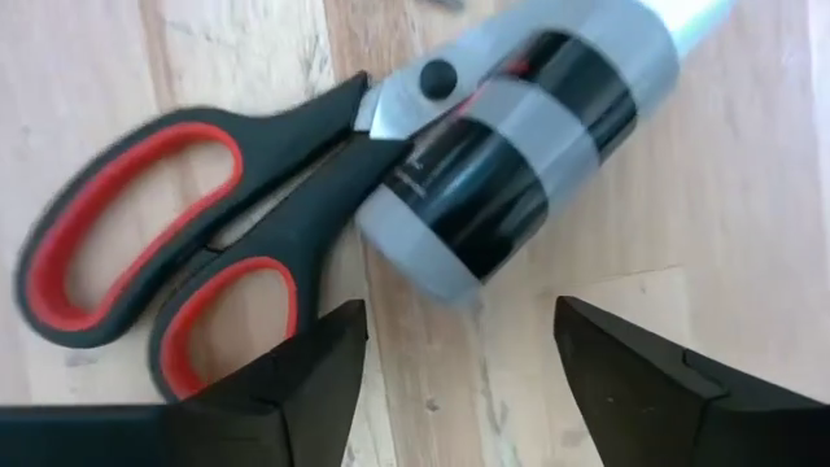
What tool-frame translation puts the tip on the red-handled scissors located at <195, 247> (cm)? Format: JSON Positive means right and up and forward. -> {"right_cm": -7, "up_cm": 2, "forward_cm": 0}
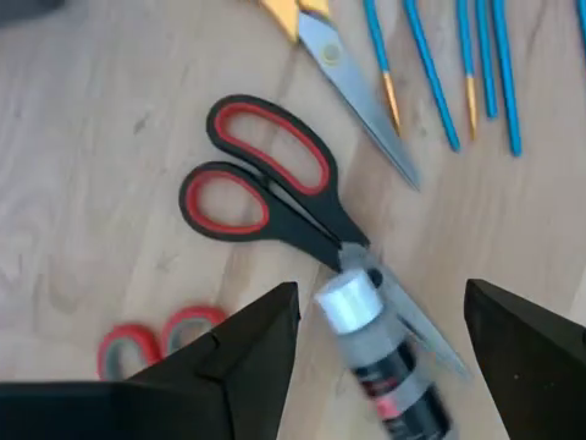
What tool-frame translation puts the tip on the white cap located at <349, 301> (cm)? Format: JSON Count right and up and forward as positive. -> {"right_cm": -1, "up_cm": -4, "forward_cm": 6}
